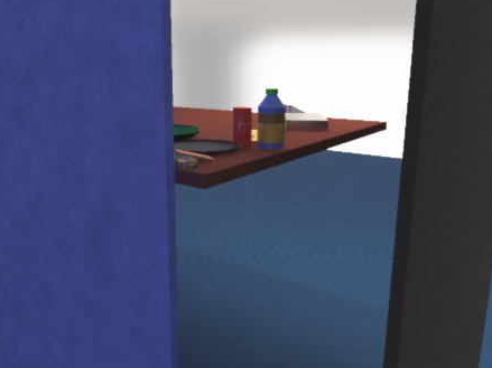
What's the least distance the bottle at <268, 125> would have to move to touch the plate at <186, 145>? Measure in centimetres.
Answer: 5.2
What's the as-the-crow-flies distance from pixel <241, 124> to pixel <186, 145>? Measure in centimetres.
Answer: 14.5
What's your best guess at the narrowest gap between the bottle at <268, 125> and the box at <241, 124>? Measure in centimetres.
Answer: 1.4
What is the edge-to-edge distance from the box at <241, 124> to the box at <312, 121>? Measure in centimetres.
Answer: 28.7
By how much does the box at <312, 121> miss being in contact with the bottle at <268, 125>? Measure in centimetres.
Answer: 25.4
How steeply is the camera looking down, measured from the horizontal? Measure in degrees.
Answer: 14
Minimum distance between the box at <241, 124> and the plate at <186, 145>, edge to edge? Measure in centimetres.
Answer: 1.0
